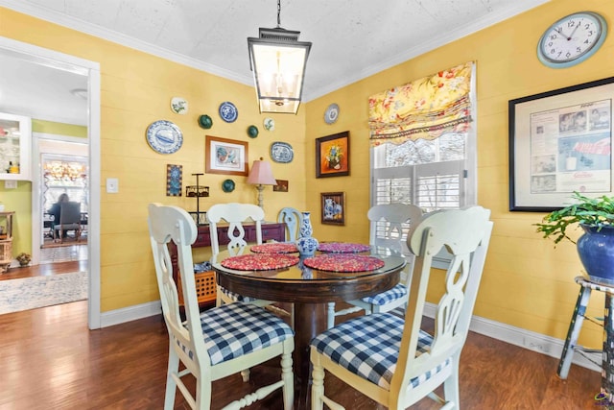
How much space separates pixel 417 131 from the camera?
8.77ft

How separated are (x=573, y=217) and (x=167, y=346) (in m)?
2.84

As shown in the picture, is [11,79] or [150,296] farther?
[11,79]

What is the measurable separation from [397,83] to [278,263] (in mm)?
2380

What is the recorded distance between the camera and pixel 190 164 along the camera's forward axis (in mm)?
2998

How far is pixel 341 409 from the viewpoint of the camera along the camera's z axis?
3.60 feet

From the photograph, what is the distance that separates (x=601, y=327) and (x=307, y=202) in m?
2.95

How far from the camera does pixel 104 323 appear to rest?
8.11ft

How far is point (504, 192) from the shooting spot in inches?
87.3

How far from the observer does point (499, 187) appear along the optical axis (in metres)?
2.24

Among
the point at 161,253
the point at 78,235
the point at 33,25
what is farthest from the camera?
the point at 78,235

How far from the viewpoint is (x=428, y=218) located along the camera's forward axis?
832 millimetres

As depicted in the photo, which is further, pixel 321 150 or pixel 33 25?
pixel 321 150

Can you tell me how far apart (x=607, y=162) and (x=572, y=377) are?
52.8 inches

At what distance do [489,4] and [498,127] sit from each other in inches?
35.7

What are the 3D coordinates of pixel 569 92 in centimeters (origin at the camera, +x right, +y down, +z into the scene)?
(175, -75, 190)

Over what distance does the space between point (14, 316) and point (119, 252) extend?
115 centimetres

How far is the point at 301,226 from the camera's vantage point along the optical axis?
1.69 m

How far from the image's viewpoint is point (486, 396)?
1585 millimetres

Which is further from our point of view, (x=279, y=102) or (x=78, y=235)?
(x=78, y=235)

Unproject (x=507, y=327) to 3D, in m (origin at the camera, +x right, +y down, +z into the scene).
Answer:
(1.56, 0.96, 2.21)

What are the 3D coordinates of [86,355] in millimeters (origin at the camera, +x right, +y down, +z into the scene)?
(-1547, 1058, 2000)

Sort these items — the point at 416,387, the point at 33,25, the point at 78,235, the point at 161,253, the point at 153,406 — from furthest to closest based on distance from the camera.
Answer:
the point at 78,235
the point at 33,25
the point at 153,406
the point at 161,253
the point at 416,387
